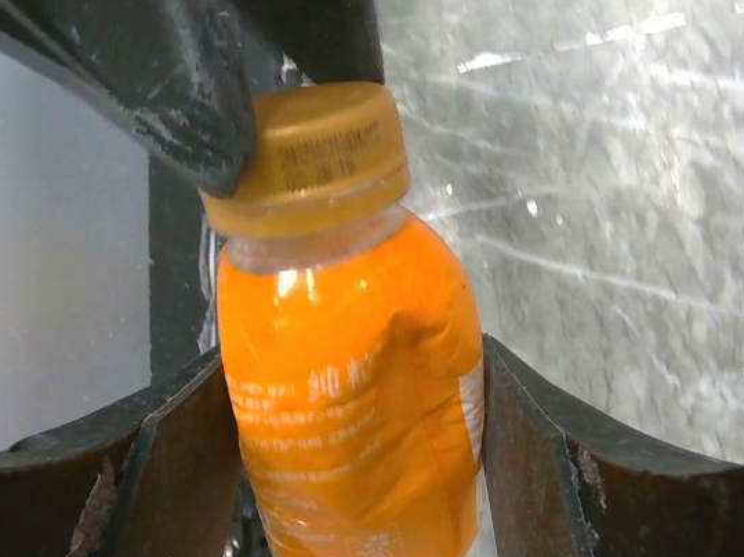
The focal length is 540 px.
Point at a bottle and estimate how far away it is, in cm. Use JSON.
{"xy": [352, 341], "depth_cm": 9.5}
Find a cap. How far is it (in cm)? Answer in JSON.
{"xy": [327, 164], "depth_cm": 8.7}
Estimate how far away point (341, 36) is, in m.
0.111
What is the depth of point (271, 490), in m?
0.109
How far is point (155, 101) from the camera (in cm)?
7.7
